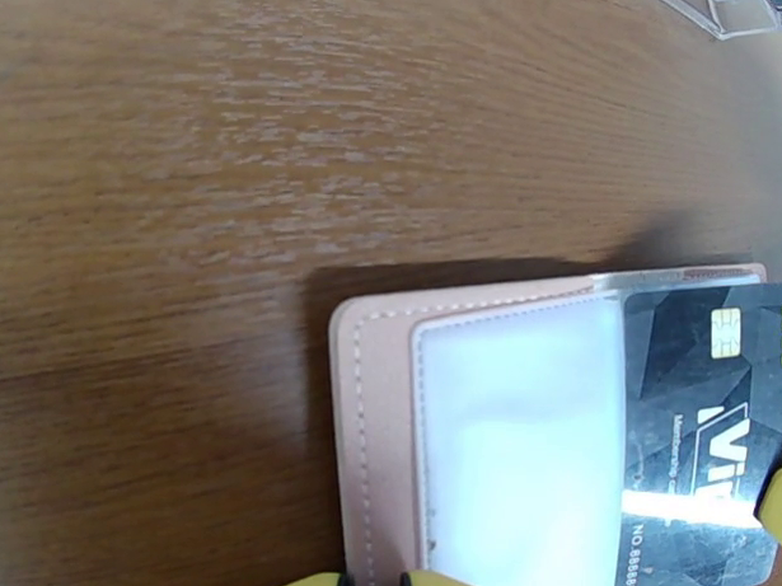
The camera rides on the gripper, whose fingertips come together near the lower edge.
TCP advance needed to reach the black credit card at (698, 429) ... 2.4 cm
Own-frame vertical gripper shift toward the card holder at (374, 429) ... up
range to the card holder at (374, 429) ... 8.6 cm
the black credit card at (698, 429) left-right relation to gripper ... right
vertical aim offset for the black credit card at (698, 429), gripper frame ... 1.3 cm up
